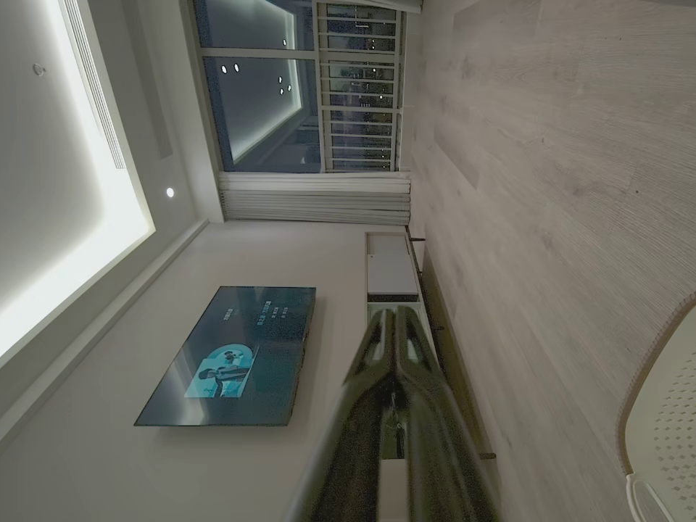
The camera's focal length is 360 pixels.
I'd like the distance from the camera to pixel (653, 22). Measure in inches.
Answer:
22.1
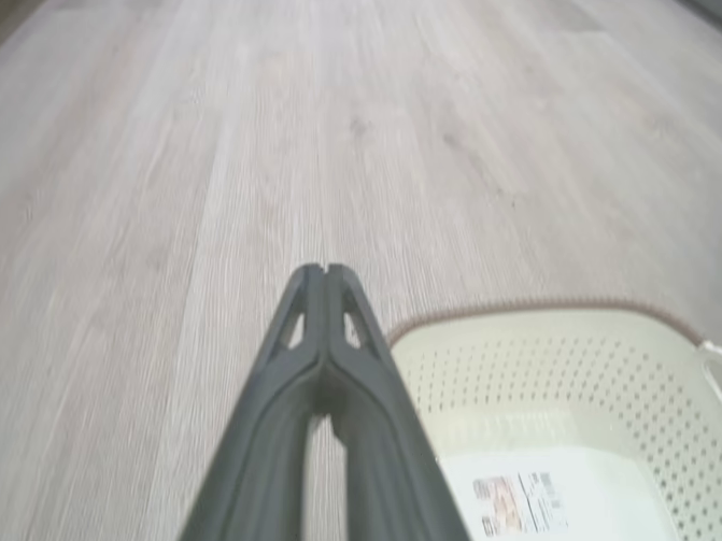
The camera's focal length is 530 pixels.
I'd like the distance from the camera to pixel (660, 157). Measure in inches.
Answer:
36.6
